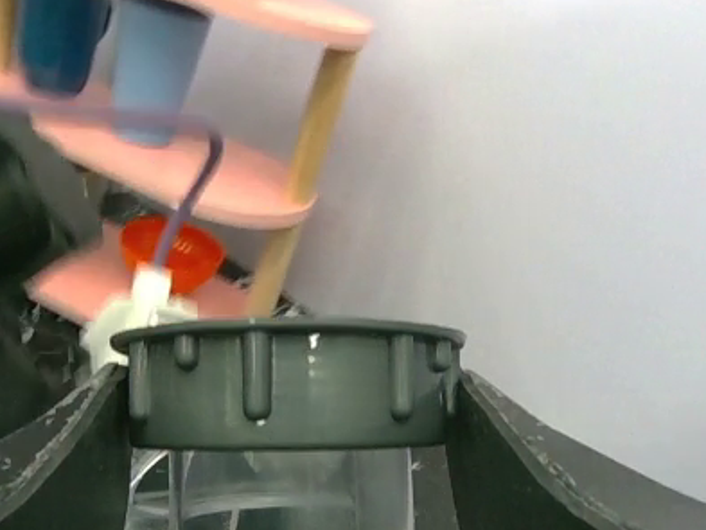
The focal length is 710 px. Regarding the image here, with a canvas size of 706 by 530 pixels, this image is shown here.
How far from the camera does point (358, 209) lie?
826 mm

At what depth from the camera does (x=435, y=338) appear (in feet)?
0.385

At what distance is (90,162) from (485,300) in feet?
1.392

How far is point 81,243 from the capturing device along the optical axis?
0.285 metres

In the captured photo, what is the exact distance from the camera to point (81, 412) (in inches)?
4.39

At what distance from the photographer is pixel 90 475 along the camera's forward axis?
107mm

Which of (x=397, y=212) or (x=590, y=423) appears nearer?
(x=590, y=423)

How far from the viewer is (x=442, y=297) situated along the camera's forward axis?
0.791 meters

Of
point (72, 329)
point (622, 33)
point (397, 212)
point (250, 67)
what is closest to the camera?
point (622, 33)

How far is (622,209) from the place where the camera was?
2.187 feet

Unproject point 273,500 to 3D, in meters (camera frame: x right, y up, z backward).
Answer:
(-0.013, -0.038, -0.112)

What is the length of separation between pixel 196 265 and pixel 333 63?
11.10 inches

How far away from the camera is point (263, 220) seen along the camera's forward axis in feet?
2.039

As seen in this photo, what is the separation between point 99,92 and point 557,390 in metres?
0.578

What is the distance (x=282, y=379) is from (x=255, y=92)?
80.3 cm

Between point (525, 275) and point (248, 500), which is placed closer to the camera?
point (248, 500)

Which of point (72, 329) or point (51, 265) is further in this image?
point (72, 329)

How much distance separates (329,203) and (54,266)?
0.570 m

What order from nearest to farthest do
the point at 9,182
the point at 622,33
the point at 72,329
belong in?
the point at 9,182, the point at 622,33, the point at 72,329

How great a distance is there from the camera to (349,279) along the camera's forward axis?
856mm

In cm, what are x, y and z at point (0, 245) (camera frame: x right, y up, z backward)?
(-14.0, 0.8, -27.1)

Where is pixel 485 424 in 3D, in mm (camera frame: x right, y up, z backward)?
(21, -26, -115)

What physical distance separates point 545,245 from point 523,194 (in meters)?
0.054
